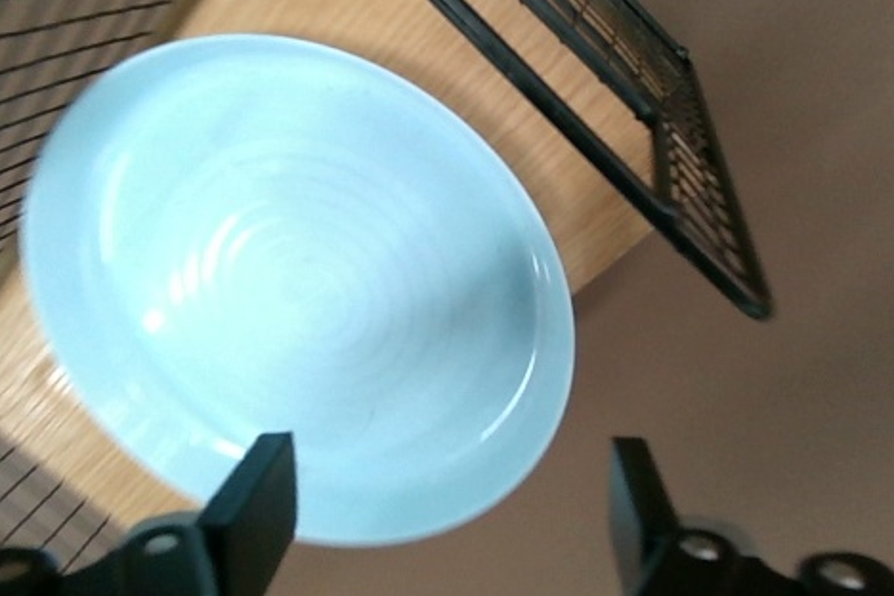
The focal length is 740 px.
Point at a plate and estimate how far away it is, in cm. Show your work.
Position in the image: (276, 243)
Endpoints: (29, 183), (568, 389)
Size in pixels = sqrt((568 - 29)**2 + (389 - 183)**2) = 577 px
Real size ~ 17.9 cm
Depth = focal length * real size / size in pixels = 740 * 17.9 / 577 = 23.0 cm
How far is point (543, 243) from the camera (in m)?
0.22
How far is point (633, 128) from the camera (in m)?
0.19
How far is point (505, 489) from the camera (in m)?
0.24
